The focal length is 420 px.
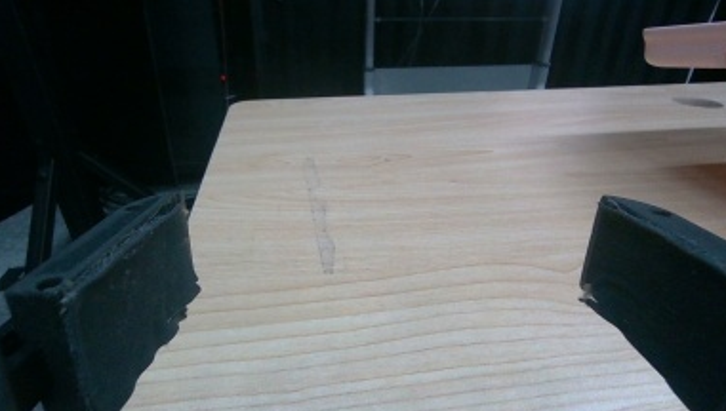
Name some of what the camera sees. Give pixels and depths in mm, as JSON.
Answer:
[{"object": "box lid", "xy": [696, 44], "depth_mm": 353}]

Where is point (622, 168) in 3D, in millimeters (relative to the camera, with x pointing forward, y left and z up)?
(339, -209, 30)

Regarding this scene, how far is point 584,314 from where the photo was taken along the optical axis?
0.206 meters

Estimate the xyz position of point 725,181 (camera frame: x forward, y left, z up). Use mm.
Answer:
(319, -273, 18)

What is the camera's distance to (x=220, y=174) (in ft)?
1.064

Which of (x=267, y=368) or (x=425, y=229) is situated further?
(x=425, y=229)

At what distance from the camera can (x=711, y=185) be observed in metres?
0.313

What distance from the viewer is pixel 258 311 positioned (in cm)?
20.0

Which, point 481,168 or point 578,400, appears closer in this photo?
point 578,400

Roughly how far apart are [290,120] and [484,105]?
0.727 ft

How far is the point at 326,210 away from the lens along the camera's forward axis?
0.922 ft

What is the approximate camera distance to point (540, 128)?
0.417 m

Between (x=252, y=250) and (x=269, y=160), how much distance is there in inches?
4.86

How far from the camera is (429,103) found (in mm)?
483

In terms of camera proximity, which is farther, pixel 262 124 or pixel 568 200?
pixel 262 124

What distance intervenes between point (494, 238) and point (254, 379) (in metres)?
0.159

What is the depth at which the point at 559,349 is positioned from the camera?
0.183m

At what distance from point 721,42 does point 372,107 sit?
31.0 cm
